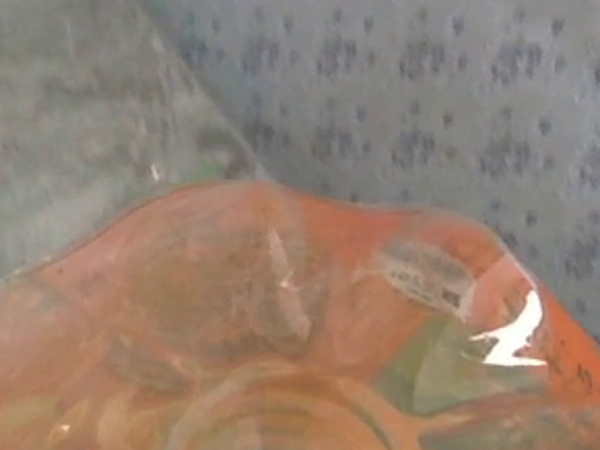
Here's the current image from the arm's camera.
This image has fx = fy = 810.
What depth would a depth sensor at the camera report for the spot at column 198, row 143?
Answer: 72 cm.
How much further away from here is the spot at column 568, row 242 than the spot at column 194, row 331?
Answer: 66 cm.
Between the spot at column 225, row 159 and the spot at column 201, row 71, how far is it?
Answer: 17 cm.
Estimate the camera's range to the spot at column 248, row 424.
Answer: 6 cm.
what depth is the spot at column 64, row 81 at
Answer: 65 cm.
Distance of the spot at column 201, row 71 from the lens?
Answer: 86 cm.
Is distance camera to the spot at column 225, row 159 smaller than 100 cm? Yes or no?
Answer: Yes.
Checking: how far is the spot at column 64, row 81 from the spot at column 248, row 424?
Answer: 63 cm.
